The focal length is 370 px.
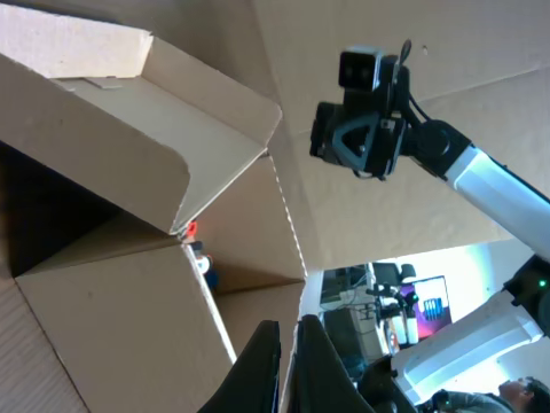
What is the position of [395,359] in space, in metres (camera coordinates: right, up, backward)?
(0.175, -0.221, -0.531)

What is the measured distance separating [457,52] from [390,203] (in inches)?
15.59

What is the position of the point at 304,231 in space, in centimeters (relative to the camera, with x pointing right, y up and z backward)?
(7.3, -6.1, -92.2)

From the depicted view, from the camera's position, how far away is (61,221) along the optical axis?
0.761 ft

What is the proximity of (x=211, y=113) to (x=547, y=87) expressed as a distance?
2.833 ft

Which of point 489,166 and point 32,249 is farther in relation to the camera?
point 489,166

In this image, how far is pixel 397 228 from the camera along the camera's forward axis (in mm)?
1019

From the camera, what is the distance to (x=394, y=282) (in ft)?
9.43

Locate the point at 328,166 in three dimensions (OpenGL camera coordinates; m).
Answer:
(0.143, 0.106, -0.996)

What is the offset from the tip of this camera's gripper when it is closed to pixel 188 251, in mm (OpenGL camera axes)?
(-40, 13, -76)

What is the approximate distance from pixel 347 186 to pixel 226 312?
70.8cm

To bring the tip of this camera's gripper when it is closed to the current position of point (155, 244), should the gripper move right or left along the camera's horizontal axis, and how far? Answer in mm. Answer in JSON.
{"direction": "left", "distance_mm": 56}

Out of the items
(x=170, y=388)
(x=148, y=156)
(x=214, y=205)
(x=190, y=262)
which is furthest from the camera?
(x=214, y=205)

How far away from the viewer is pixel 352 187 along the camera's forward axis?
1.00 m

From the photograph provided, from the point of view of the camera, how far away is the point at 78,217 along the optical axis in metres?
0.25

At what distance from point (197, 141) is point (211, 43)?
0.37m

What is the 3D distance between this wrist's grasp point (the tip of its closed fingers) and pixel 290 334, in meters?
0.22

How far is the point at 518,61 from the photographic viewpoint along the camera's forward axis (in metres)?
0.82

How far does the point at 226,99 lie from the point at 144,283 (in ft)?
0.65

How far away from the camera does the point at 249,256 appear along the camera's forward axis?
1.231ft

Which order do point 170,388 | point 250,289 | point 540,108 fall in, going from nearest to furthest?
point 170,388 → point 250,289 → point 540,108

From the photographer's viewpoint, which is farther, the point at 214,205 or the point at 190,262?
the point at 214,205

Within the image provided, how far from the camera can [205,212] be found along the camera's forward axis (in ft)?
1.20

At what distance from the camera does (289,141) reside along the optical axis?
979 mm

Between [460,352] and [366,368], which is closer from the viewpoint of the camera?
[460,352]

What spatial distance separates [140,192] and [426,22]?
88.7 cm

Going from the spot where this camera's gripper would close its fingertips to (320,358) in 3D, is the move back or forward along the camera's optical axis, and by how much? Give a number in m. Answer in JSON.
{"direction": "back", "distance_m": 0.024}
